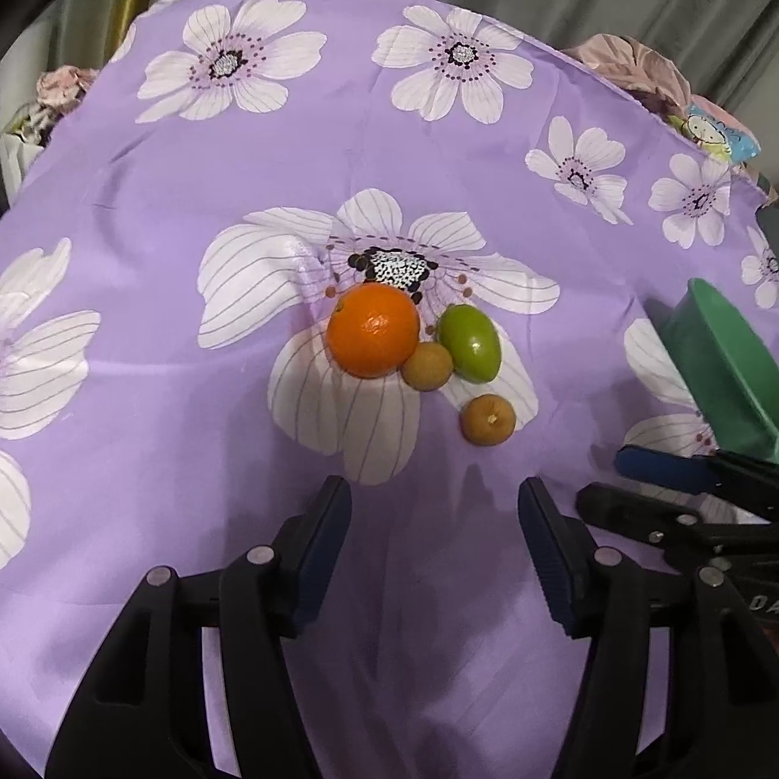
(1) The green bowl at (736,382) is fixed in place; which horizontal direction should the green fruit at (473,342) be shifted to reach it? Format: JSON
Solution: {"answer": "right"}
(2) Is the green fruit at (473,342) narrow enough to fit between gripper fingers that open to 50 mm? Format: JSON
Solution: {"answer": true}
